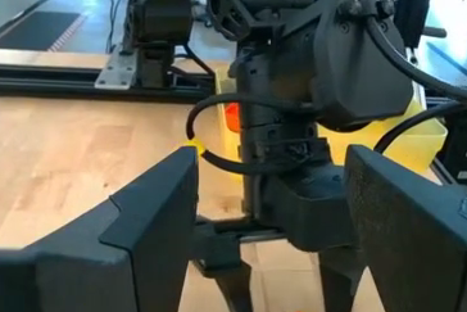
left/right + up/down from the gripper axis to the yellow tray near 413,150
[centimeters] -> right 18.9; down 15.6
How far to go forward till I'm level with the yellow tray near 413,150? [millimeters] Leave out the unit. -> 316
